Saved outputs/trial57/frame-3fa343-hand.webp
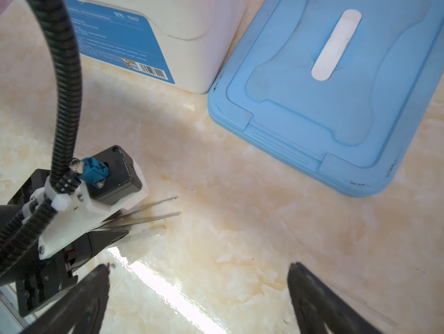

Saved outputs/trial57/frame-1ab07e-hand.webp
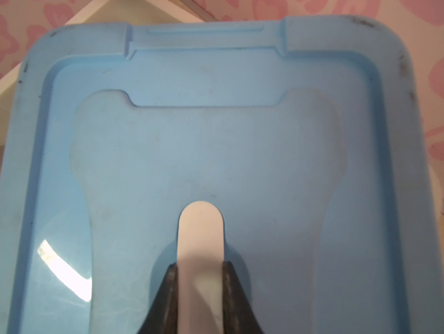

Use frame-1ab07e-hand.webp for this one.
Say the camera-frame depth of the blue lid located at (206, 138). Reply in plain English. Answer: Somewhere near 109 mm.
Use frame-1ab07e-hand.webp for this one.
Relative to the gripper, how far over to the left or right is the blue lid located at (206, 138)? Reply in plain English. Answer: Just about 7 mm right.
